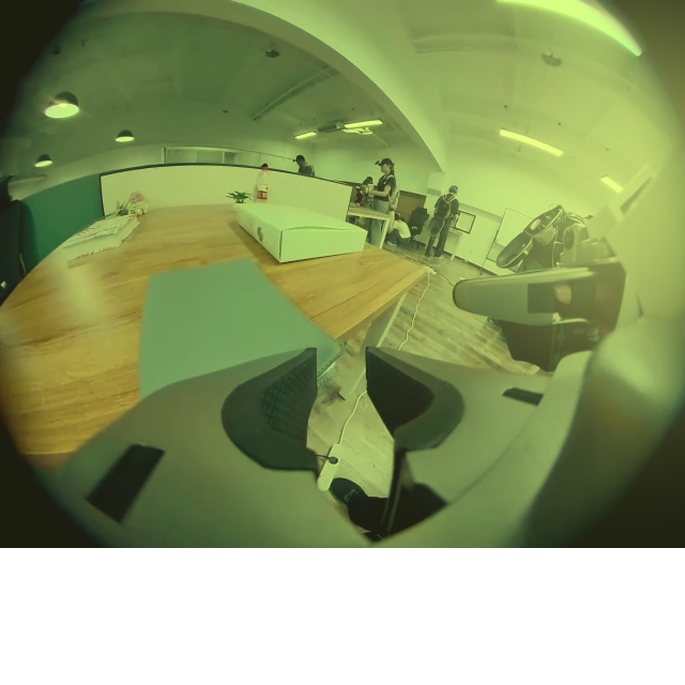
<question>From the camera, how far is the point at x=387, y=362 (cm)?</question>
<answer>Its depth is about 7.3 centimeters.</answer>
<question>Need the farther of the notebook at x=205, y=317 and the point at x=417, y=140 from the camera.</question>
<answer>The point at x=417, y=140, I'd say.</answer>
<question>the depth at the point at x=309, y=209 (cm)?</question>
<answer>It's roughly 118.7 centimeters from the lens.</answer>
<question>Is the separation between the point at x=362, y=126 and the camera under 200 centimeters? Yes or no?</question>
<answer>No</answer>
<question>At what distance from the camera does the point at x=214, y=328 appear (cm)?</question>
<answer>Around 11.6 centimeters.</answer>
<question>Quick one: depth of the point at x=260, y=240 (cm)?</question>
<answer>The camera is 30.6 centimeters from the point at x=260, y=240.</answer>
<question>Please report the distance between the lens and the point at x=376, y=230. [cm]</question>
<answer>It's 244.2 centimeters away.</answer>
